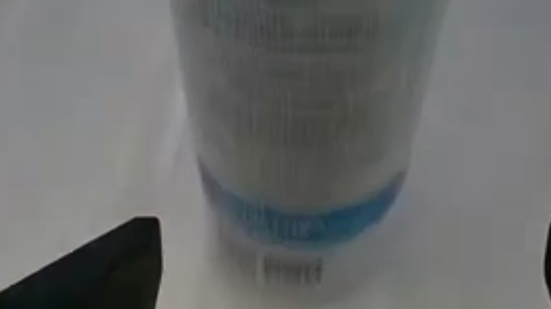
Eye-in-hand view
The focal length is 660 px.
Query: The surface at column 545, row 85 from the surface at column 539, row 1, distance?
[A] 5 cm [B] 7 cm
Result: A
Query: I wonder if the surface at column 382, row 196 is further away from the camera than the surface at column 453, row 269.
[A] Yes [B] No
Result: B
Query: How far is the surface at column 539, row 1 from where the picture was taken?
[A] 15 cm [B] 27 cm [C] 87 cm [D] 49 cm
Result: B
